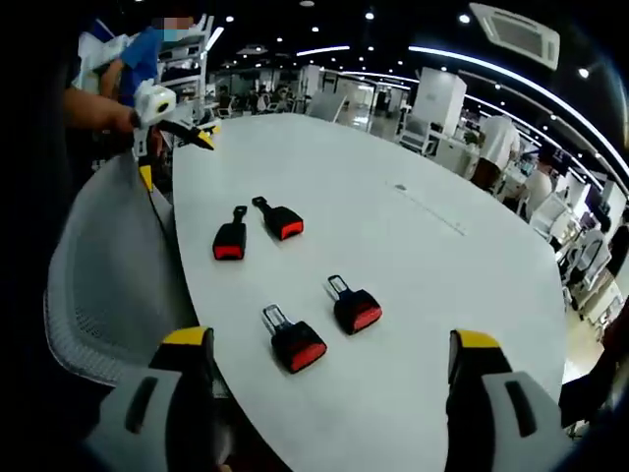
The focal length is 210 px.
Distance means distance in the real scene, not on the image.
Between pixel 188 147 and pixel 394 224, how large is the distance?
3.020 feet

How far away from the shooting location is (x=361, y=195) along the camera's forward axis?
1.733 feet

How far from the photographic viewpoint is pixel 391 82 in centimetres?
428.1

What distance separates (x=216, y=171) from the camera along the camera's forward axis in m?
0.548

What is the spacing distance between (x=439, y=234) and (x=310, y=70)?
5687mm

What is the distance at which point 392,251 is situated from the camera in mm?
377

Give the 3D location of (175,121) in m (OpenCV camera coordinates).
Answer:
(-0.258, -0.210, 0.253)

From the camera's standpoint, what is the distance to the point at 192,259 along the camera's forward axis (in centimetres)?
29.8

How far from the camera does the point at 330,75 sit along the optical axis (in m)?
4.085

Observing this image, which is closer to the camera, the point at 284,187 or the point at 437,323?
the point at 437,323

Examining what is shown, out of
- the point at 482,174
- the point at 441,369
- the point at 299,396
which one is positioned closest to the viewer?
the point at 299,396

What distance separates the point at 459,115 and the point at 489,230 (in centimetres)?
445.2

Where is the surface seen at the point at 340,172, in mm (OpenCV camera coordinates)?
(58, -214, 627)

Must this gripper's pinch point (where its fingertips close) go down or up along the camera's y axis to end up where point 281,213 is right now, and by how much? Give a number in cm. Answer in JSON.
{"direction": "up", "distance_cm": 11.1}

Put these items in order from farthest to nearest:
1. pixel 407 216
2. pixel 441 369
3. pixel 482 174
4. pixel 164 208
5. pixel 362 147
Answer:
pixel 482 174 → pixel 362 147 → pixel 407 216 → pixel 164 208 → pixel 441 369

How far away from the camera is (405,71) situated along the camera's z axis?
3.799 metres

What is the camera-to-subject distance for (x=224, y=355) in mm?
198

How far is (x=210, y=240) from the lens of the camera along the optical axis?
336 mm

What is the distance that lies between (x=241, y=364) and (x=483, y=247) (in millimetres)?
591

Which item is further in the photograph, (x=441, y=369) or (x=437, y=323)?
(x=437, y=323)

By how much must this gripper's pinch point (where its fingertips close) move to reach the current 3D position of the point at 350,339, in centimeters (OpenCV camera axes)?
(3.2, 6.2, 11.4)

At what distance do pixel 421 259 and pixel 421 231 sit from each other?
0.098 m

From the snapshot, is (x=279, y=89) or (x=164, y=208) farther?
(x=279, y=89)

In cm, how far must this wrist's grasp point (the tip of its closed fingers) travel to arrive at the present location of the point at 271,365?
12.5

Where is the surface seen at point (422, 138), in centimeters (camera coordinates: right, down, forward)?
(139.4, -143.1, 240.5)

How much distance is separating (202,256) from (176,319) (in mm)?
116

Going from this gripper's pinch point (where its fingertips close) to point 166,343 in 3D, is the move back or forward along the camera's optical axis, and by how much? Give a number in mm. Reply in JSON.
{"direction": "back", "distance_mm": 47}
